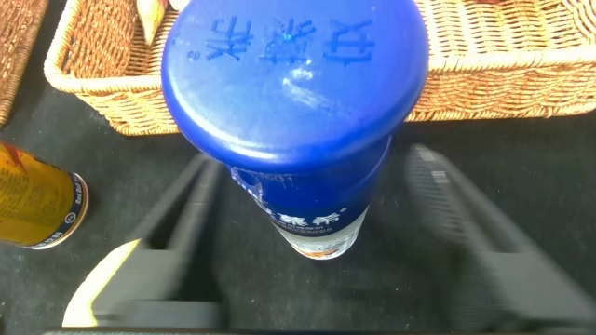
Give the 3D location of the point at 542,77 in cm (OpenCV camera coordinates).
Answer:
(15.2, -5.7, 18.4)

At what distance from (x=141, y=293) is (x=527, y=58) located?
213 millimetres

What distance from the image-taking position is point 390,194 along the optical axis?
0.704 ft

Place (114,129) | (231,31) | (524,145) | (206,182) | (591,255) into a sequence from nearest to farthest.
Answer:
1. (231,31)
2. (206,182)
3. (591,255)
4. (524,145)
5. (114,129)

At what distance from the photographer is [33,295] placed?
0.219 m

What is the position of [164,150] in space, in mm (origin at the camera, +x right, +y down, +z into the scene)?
(-109, -17, 250)

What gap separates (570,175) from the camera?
0.672ft

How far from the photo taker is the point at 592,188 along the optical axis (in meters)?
0.200

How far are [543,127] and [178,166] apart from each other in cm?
27.9

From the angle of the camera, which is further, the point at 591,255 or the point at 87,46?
the point at 87,46

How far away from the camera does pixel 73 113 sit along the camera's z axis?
27.6cm

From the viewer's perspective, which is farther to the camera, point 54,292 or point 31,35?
point 31,35

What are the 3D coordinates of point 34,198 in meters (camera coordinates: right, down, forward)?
(-0.173, 0.019, 0.198)

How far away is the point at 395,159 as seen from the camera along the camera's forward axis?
0.735ft

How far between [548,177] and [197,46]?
24.4 cm

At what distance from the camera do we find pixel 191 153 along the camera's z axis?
0.807ft

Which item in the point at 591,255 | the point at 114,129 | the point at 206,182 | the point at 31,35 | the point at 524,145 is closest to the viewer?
the point at 206,182

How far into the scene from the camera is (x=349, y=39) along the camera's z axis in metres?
0.057

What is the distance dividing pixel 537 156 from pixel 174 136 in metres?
0.278

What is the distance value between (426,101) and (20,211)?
279mm

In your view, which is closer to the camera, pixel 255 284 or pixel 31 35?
pixel 255 284

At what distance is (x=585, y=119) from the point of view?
219mm

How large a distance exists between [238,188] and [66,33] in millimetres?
168
